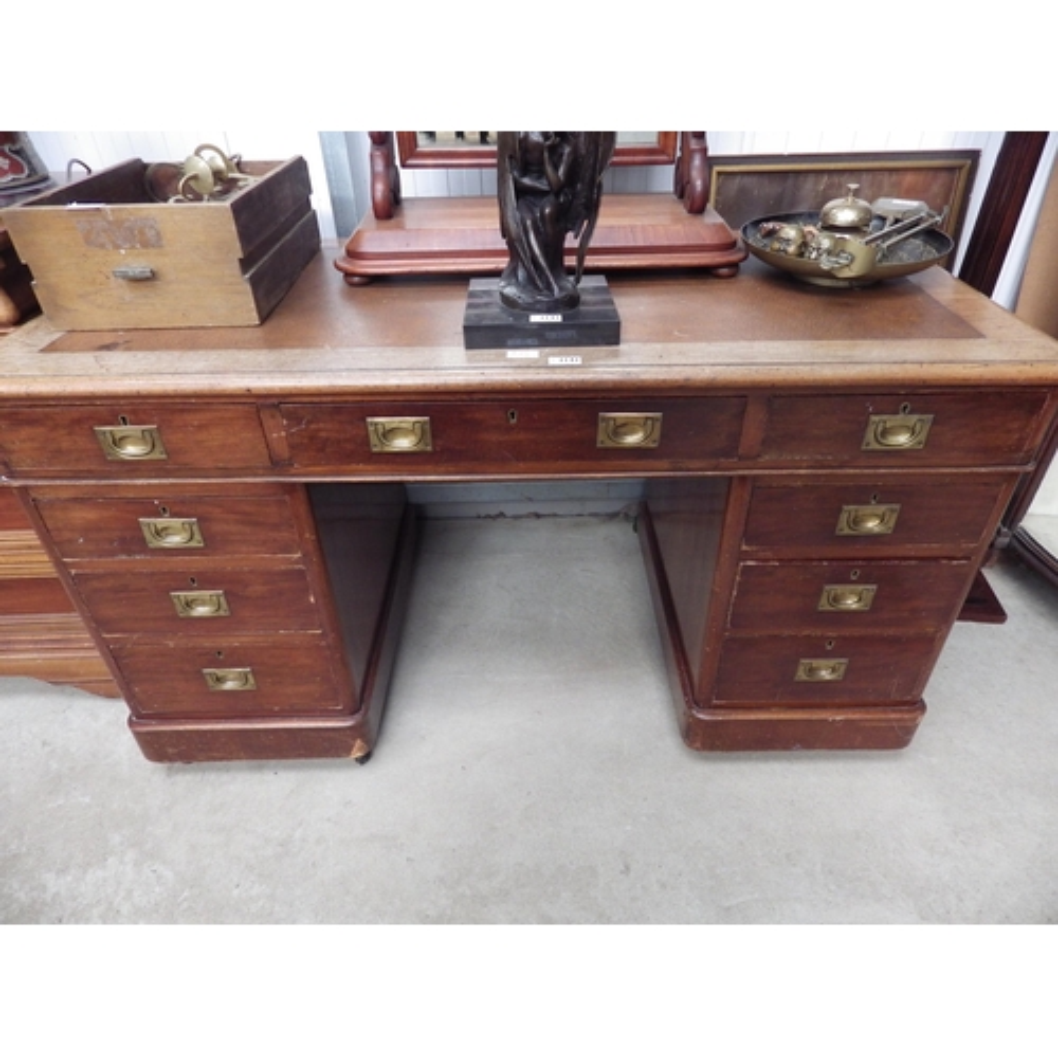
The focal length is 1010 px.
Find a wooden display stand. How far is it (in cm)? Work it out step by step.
Location: (487, 248)
Edges: (352, 235), (724, 223)
Apparent size = √((724 − 352)² + (235 − 223)²) = 372 px
True size ≈ 58.0 cm
Distance from the camera = focal length × true size / apparent size = 1010 × 58.0 / 372 = 157.5 cm
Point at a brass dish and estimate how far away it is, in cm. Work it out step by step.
Location: (822, 276)
Edges: (745, 246), (946, 257)
Apparent size = √((946 − 745)² + (257 − 246)²) = 201 px
True size ≈ 30.8 cm
Distance from the camera = focal length × true size / apparent size = 1010 × 30.8 / 201 = 154.8 cm
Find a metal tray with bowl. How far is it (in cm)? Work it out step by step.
Location: (851, 240)
Edges: (745, 244), (949, 238)
Apparent size = √((949 − 745)² + (244 − 238)²) = 204 px
True size ≈ 30.8 cm
Distance from the camera = focal length × true size / apparent size = 1010 × 30.8 / 204 = 152.5 cm
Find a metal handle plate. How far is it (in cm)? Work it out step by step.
Location: (132, 443)
Edges: (96, 436), (163, 447)
Apparent size = √((163 − 96)² + (447 − 436)²) = 68 px
True size ≈ 9.2 cm
Distance from the camera = focal length × true size / apparent size = 1010 × 9.2 / 68 = 136.6 cm
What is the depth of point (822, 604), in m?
1.548
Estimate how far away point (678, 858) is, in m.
1.594
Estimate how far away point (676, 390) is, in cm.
132.6
